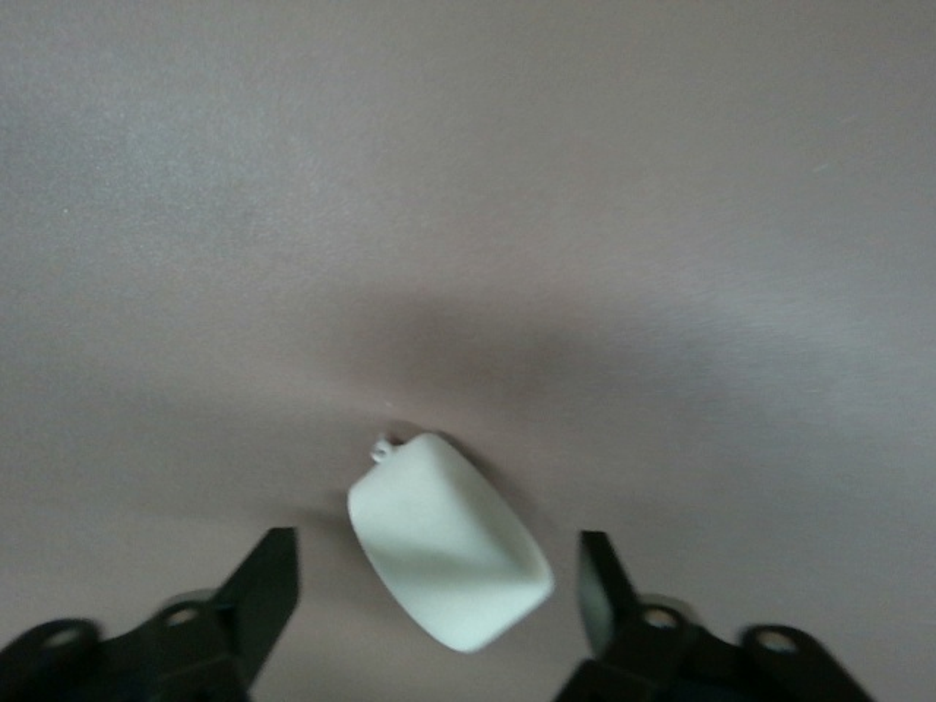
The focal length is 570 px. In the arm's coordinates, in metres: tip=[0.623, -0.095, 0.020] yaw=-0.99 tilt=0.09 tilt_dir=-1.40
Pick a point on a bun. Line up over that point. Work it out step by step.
Bun: at (451, 543)
Going straight down, the gripper lands at: (437, 571)
Gap right in the image ≈ 0.004 m
Gap up in the image ≈ 0.012 m
Image right, in the arm's axes = (cos(yaw), sin(yaw)) = (cos(-0.99), sin(-0.99)) = (0.549, -0.836)
Image up, in the arm's axes = (-sin(yaw), cos(yaw)) = (0.836, 0.549)
Move = gap right × image right + gap up × image up = 0.004 × (0.549, -0.836) + 0.012 × (0.836, 0.549) = (0.012, 0.003) m
Goal = tip + move = (0.623, -0.095) + (0.012, 0.003) = (0.635, -0.092) m
Length of the move = √(0.012² + 0.003²) = 0.012 m
Lined up already (within 0.02 m)? 0.012 < 0.02, so yes
